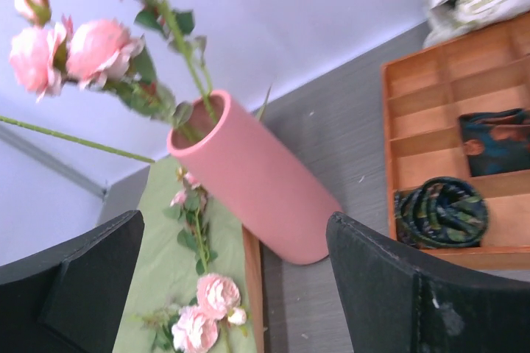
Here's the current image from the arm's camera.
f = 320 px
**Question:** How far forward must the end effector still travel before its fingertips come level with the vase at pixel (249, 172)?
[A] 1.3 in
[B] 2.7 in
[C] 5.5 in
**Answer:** C

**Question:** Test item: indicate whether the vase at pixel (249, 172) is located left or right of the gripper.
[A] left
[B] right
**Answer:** B

